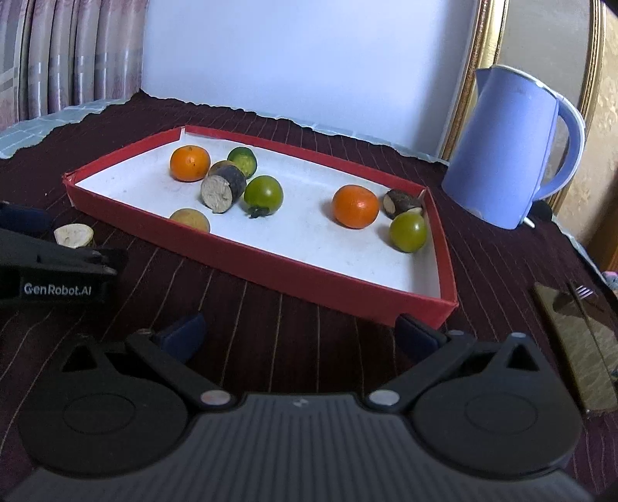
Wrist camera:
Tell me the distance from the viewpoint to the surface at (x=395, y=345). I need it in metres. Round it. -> I'd say 0.16 m.
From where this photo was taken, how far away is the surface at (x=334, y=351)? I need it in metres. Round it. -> Around 0.15 m.
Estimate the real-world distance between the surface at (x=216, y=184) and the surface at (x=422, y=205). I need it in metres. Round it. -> 0.20 m or so.
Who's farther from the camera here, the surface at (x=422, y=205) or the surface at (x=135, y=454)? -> My answer is the surface at (x=422, y=205).
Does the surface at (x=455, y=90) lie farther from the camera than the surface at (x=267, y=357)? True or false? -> true
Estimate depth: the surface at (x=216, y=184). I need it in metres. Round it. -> 0.23 m, roughly.
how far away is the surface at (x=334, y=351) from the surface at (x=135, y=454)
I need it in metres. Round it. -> My estimate is 0.13 m.
